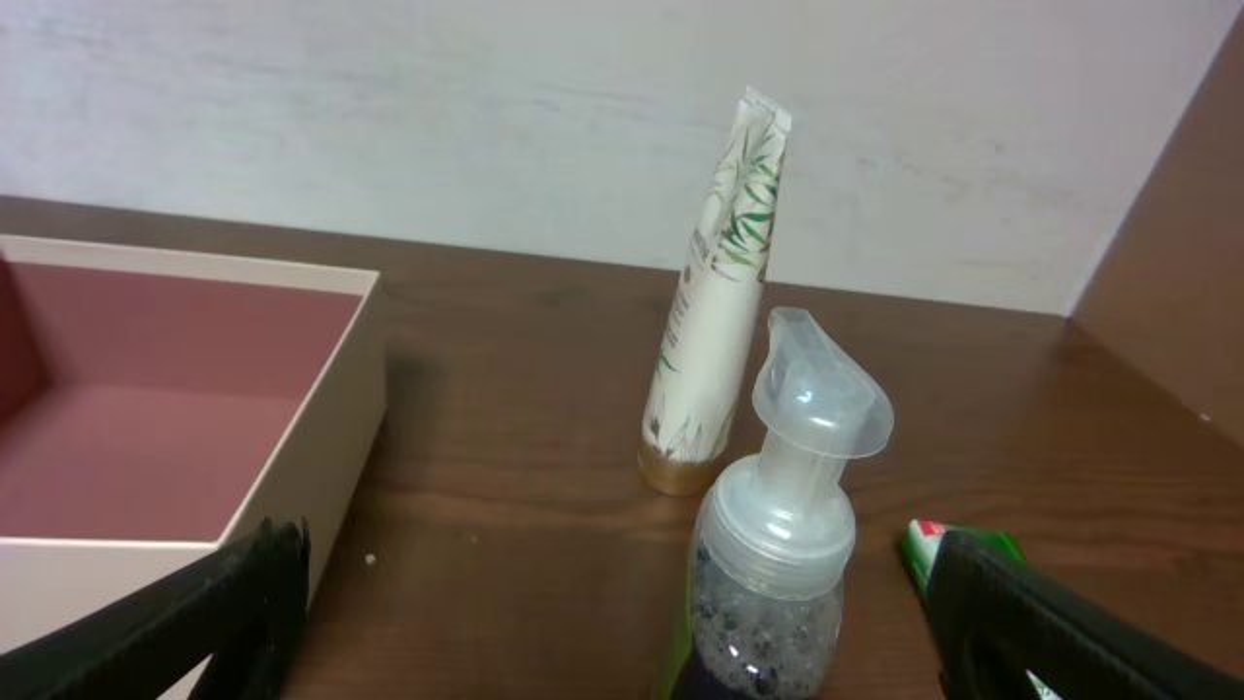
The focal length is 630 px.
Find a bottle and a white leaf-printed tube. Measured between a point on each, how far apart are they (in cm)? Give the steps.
Bottle: at (774, 525), depth: about 16.6 cm
White leaf-printed tube: at (706, 343), depth: about 30.3 cm
Gap across the image: about 4.9 cm
Depth gap = 30.3 - 16.6 = 13.7 cm
Distance = sqrt(gap across the image^2 + depth gap^2) = sqrt(4.9^2 + 13.7^2) = 14.5 cm
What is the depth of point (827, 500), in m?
0.167
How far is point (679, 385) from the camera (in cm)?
32.1
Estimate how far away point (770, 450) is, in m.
0.163
